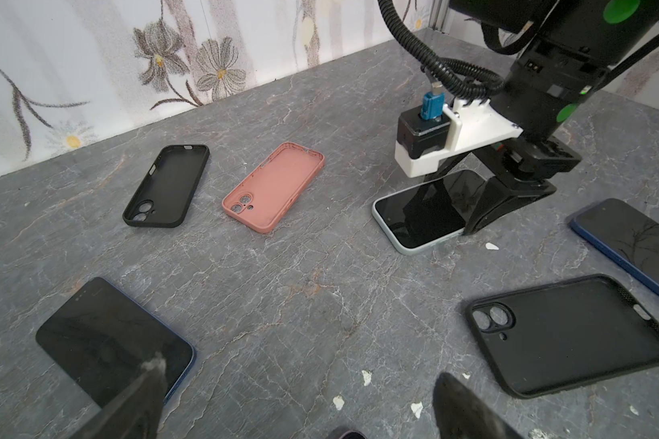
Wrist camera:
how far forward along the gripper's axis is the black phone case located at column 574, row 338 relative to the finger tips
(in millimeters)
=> 101 millimeters more.
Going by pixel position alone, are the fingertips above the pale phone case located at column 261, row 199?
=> No.
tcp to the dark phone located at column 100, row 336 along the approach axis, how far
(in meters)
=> Approximately 0.119 meters.
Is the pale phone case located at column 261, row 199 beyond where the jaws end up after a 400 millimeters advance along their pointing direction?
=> no
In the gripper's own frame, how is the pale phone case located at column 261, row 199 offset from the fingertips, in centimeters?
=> Using the gripper's own axes, the move from the fingertips to the pale phone case located at column 261, row 199 is 4.3 centimeters to the left, 3.5 centimeters down and 26.3 centimeters forward.
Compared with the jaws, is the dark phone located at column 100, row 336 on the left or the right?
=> Should be left.
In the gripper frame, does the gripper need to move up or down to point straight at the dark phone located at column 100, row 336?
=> In the end effector's frame, the vertical direction toward the dark phone located at column 100, row 336 is down.
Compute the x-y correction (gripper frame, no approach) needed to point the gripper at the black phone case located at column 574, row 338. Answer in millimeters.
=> Move the gripper 236 millimeters to the right and 92 millimeters down.
